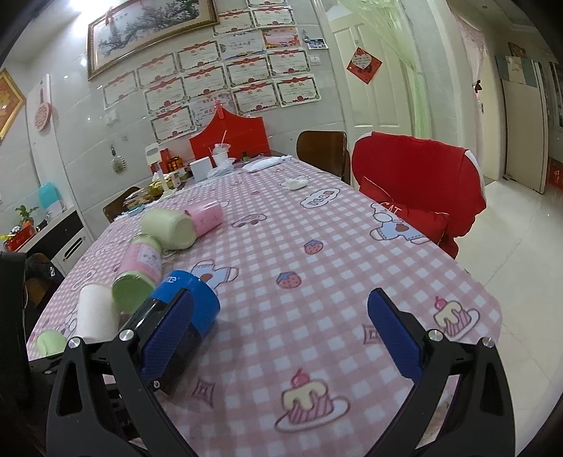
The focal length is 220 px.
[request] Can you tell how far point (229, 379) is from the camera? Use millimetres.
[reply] 150 mm
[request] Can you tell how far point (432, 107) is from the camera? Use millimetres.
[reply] 1384 mm
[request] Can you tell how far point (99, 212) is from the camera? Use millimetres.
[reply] 1180 mm
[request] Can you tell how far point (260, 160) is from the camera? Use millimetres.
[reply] 808 mm
